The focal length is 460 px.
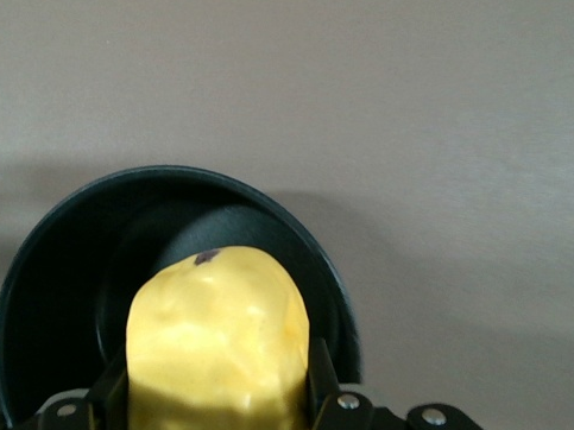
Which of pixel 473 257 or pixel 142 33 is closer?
pixel 473 257

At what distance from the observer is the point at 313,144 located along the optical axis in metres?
0.275

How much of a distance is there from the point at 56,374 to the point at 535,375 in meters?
0.252

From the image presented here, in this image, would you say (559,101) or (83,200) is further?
(559,101)

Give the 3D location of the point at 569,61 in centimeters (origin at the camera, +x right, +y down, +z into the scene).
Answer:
(15.6, -8.5, 26.0)

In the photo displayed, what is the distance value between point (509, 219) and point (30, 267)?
24.8 centimetres

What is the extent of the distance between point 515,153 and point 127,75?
9.34 inches

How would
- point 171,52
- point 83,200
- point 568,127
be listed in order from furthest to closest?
point 171,52 > point 568,127 > point 83,200

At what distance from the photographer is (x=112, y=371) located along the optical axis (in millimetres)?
134

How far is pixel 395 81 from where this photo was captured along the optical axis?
27.0 centimetres

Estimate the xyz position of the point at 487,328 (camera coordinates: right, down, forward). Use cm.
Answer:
(11.0, 6.2, 26.4)

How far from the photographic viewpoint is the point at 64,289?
23.0 centimetres

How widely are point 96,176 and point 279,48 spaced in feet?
0.465

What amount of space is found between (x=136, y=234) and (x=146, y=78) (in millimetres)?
102

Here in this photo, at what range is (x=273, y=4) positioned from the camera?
27.8 centimetres

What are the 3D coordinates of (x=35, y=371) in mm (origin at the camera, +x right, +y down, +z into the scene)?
(-120, 75, 213)

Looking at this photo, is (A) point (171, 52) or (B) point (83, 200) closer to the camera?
(B) point (83, 200)

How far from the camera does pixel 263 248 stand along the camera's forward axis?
0.854ft

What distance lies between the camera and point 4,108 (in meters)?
0.295

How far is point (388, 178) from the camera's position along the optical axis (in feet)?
0.887

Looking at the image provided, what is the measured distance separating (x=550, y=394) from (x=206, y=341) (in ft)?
0.706

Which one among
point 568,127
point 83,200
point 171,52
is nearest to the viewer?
point 83,200

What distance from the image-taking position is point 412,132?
0.269 m
